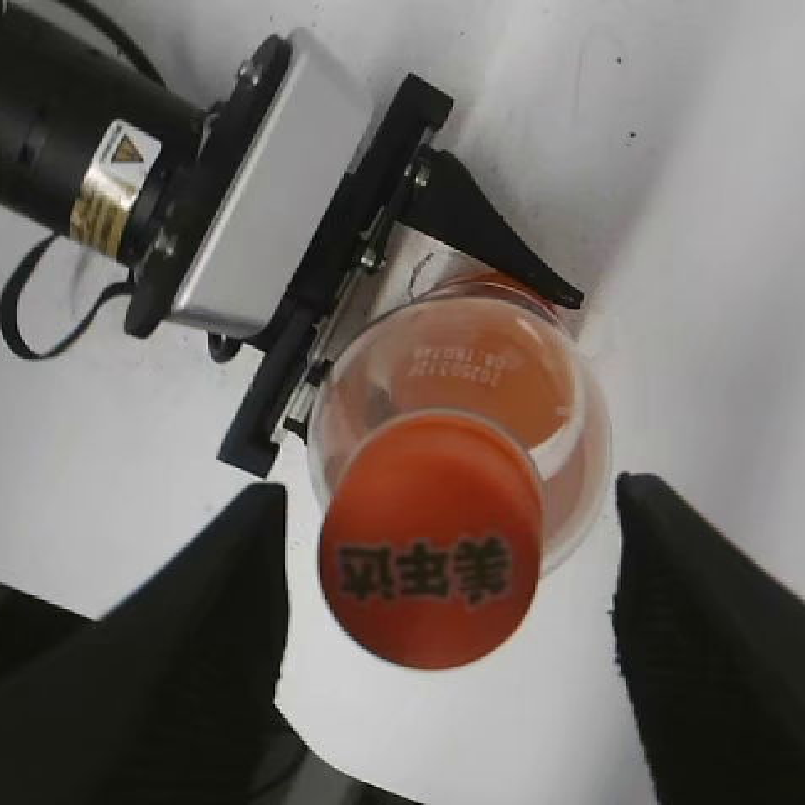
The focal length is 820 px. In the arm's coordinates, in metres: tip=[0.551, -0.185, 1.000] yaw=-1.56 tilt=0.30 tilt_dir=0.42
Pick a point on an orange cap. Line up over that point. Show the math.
Orange cap: at (428, 560)
Where the gripper would land: (454, 544)
Error right in the picture ≈ -0.001 m
Error up in the picture ≈ 0.005 m
Picture right, in the arm's axes = (cos(yaw), sin(yaw)) = (cos(-1.56), sin(-1.56)) = (0.011, -1.000)
Picture up, in the arm's axes = (-sin(yaw), cos(yaw)) = (1.000, 0.011)
Move = error right × picture right + error up × picture up = -0.001 × (0.011, -1.000) + 0.005 × (1.000, 0.011) = (0.005, 0.001) m
New position = tip + move = (0.551, -0.185) + (0.005, 0.001) = (0.556, -0.184) m
Length of the move = √(0.005² + 0.001²) = 0.005 m
Lined up already (within 0.02 m)? 0.005 < 0.02, so yes
